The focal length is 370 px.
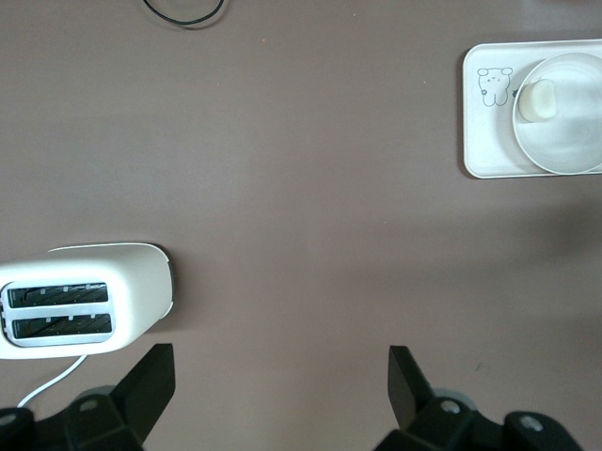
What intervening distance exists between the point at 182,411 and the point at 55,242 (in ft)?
1.222

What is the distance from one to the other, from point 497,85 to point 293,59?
34.6 centimetres

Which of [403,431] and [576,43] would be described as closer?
[403,431]

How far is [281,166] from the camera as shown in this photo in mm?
619

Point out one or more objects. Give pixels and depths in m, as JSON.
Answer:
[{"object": "tray", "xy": [481, 141], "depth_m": 0.618}]

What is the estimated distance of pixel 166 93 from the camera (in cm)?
60.3

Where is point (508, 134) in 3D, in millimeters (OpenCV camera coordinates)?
(349, -162, 618)

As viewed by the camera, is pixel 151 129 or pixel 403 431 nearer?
pixel 403 431

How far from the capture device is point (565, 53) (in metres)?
0.598

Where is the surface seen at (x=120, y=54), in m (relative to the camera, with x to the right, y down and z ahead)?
(-0.302, -0.288, 0.596)

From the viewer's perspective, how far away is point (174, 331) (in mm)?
643

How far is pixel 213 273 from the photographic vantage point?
0.635m

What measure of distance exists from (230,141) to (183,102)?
0.100 meters

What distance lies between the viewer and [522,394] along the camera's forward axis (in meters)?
0.669

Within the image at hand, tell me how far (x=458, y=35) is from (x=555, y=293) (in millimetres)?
485

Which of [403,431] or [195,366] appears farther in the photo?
[195,366]

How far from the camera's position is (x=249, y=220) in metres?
0.627

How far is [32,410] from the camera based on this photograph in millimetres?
651
